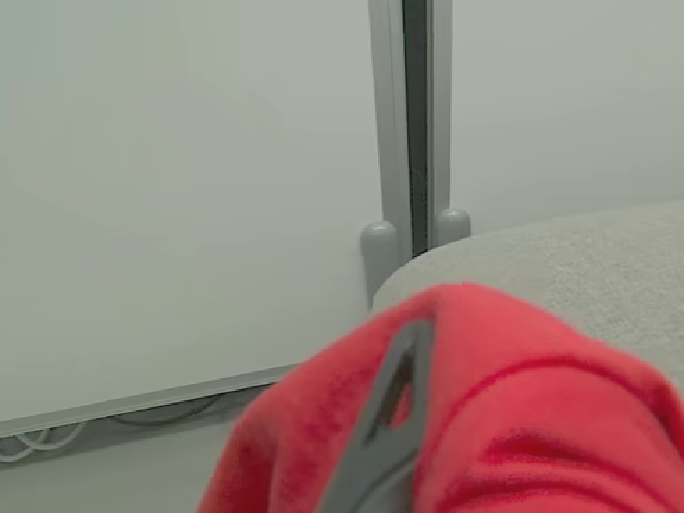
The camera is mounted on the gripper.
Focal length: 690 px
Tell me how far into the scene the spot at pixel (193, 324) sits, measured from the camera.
73.5 centimeters.
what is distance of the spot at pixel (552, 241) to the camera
I'd say 41.7 centimeters.
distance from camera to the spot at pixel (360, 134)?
66.9 centimeters or so.
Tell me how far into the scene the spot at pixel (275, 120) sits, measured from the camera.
Its depth is about 65.0 centimeters.
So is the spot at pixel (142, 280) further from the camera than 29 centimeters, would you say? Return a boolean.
true
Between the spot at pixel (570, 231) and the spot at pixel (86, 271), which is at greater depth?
I think the spot at pixel (86, 271).
